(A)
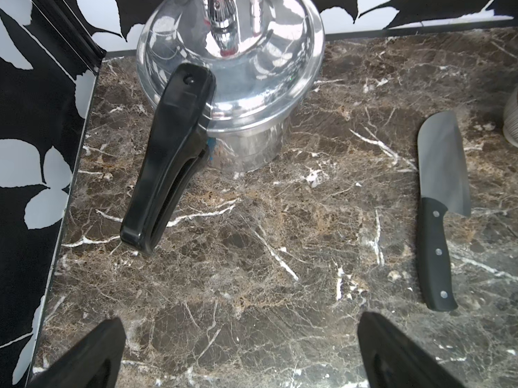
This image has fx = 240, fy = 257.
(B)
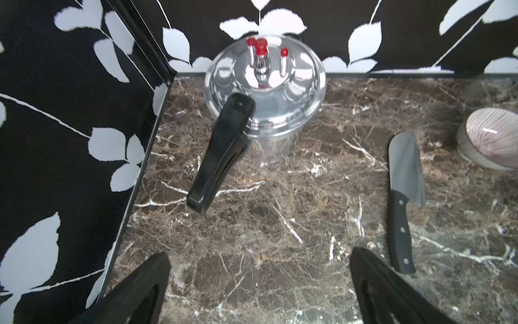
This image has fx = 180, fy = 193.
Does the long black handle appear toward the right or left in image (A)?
left
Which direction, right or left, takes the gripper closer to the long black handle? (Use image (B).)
right
